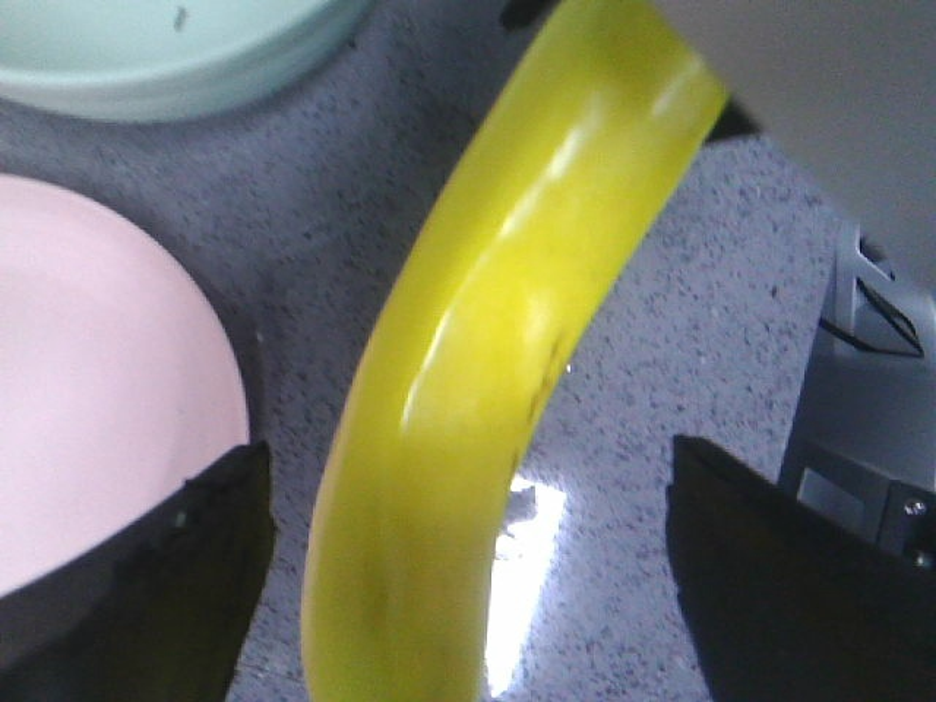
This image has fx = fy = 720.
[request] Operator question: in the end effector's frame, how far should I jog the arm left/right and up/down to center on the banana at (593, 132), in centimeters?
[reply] right by 2.4 cm, up by 5.8 cm
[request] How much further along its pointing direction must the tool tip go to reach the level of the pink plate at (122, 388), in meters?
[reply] 0.140 m
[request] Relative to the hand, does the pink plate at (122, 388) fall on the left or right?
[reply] left
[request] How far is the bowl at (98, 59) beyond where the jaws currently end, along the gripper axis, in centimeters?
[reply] 18.9 cm
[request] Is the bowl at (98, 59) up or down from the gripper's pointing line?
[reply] up
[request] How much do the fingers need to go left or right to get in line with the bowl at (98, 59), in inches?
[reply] left by 5.2 in
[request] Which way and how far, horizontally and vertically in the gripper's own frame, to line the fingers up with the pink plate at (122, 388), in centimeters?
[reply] left by 12.2 cm, down by 4.2 cm
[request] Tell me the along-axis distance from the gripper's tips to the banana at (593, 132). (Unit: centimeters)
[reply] 4.0 cm
